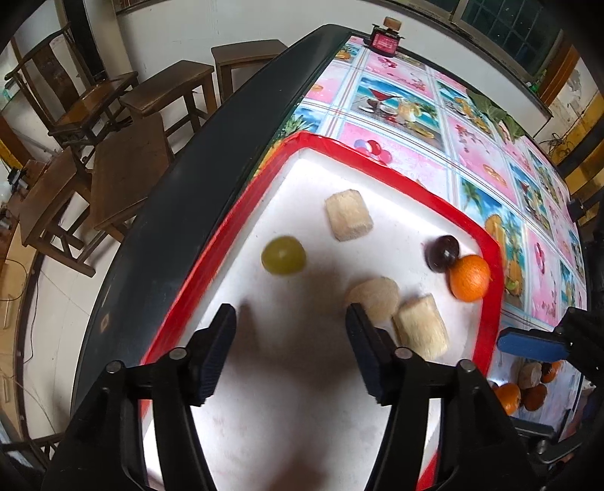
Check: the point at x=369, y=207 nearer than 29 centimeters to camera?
yes
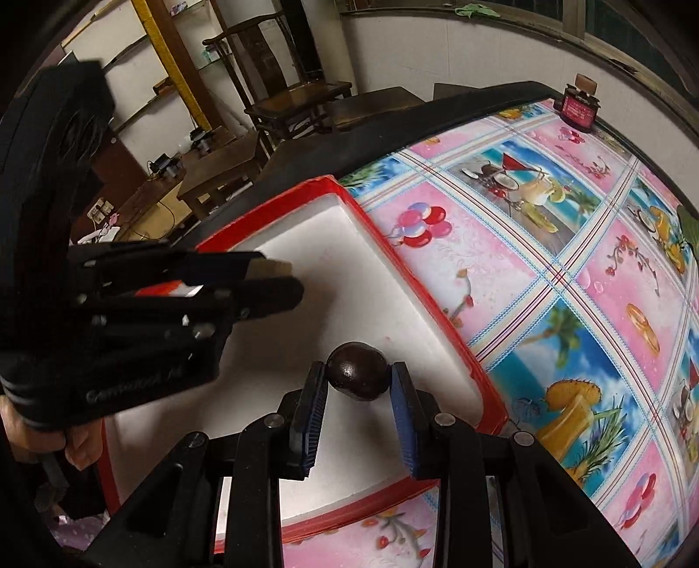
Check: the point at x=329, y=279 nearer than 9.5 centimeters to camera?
no
